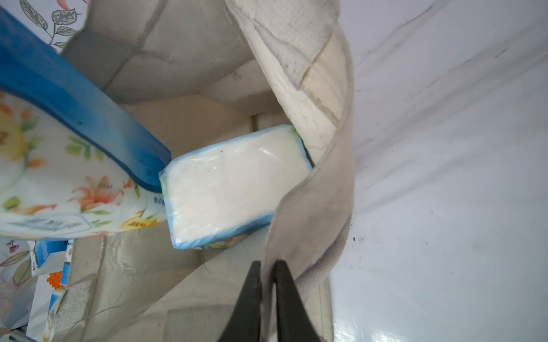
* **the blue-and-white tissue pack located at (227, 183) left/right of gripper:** left
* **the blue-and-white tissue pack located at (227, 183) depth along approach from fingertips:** 0.042 meters
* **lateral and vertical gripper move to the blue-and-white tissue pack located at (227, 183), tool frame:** 0.027 meters to the left, 0.023 meters up
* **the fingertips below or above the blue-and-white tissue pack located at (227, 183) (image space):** below
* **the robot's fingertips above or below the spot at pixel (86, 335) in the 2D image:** above
